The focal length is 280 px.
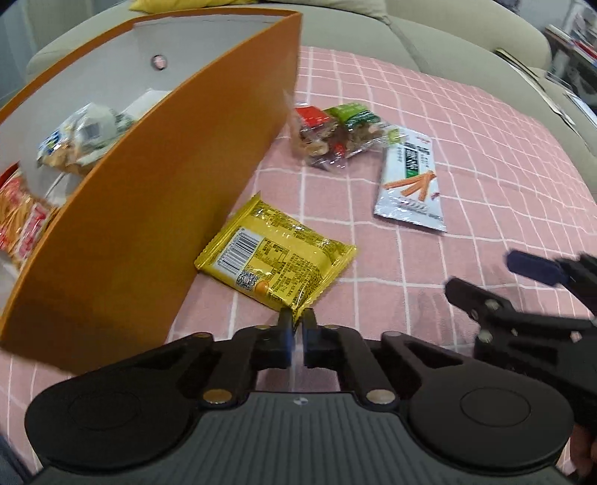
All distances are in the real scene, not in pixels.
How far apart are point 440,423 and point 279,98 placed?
23.8 centimetres

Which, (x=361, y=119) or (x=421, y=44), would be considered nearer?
(x=361, y=119)

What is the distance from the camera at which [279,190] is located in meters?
0.216

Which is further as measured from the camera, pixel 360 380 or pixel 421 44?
pixel 421 44

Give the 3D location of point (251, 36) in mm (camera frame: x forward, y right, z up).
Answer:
(128, -29, 127)

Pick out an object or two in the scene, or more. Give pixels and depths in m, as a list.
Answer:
- yellow snack packet (276, 260): 0.167 m
- green label (354, 127): 0.216 m
- orange box (149, 224): 0.107 m
- red label (312, 115): 0.208 m

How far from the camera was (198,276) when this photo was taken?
175mm

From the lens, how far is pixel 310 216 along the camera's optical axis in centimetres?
20.7

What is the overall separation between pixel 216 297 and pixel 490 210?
0.863 feet

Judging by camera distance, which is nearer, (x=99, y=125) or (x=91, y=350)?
(x=91, y=350)

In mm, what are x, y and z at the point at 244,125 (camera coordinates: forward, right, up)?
(167, -36, 81)

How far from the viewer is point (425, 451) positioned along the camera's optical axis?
0.135 ft

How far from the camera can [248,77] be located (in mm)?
145

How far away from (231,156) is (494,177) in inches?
11.45

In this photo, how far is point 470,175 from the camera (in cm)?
25.6

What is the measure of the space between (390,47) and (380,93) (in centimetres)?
31.0

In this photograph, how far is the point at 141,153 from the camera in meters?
0.087

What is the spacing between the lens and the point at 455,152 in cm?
27.3
